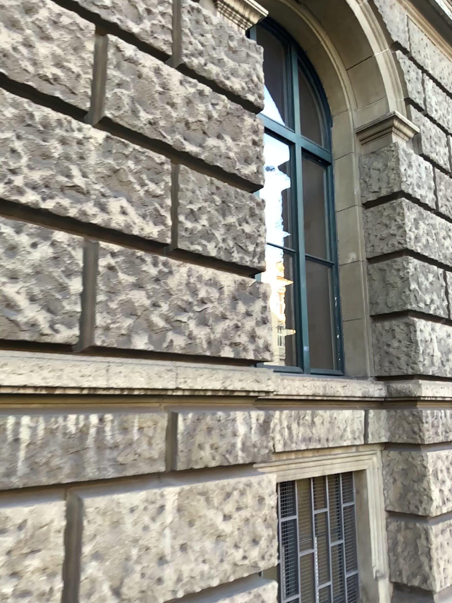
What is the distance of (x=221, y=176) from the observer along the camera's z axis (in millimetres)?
2721

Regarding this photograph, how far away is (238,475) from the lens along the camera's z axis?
2.49 m

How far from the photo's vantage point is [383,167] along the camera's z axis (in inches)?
172

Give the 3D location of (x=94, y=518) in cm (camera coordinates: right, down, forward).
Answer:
(-50, 85, 190)

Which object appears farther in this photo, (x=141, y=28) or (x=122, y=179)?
(x=141, y=28)

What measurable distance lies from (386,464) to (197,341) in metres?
2.24

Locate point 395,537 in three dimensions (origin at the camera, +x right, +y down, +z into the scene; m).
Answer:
(1.28, 1.82, 3.76)

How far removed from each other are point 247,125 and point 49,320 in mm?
1693

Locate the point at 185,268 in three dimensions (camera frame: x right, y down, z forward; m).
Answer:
(-0.19, -0.13, 2.44)

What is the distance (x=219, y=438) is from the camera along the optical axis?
2.39m

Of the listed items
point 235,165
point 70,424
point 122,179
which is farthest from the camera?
point 235,165

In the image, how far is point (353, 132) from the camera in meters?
4.52

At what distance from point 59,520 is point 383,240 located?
3.40 metres

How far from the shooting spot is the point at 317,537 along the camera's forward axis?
351 centimetres

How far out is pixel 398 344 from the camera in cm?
401

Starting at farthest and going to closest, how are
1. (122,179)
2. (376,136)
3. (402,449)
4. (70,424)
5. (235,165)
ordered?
(376,136)
(402,449)
(235,165)
(122,179)
(70,424)

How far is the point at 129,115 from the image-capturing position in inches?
91.9

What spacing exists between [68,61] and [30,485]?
5.63ft

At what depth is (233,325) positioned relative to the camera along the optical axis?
2.58m

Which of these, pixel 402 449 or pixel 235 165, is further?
pixel 402 449

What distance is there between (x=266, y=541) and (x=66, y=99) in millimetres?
2249

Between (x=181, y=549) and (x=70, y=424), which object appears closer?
(x=70, y=424)

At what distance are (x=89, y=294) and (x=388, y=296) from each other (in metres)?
2.83
